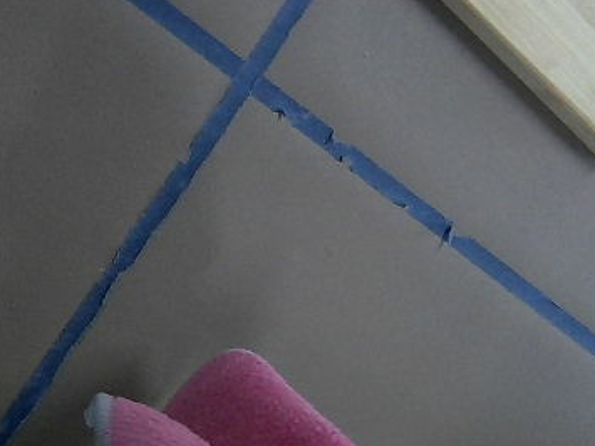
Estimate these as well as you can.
### Depth-wise, which is further back, the spot at column 86, row 79 or the spot at column 443, row 126?
spot at column 443, row 126

### Depth-wise, which is further back, the spot at column 195, row 302 or the spot at column 565, row 145?
spot at column 565, row 145

### Please tell me the depth of the spot at column 124, row 106 as seen from the camera. Give it in metres. A rough figure will do. Number only.
0.33

### Camera distance of the spot at column 310, row 207 (metres)? A rough figure will do. Number only.
0.36

### What depth does the camera see the spot at column 396, row 94 at (metres)? A rough figure will do. Number only.
0.37

### Taking depth into account, what's the distance between the spot at column 124, row 106 and the spot at column 310, row 207 (metres)? A rough figure will do. Number only.
0.10

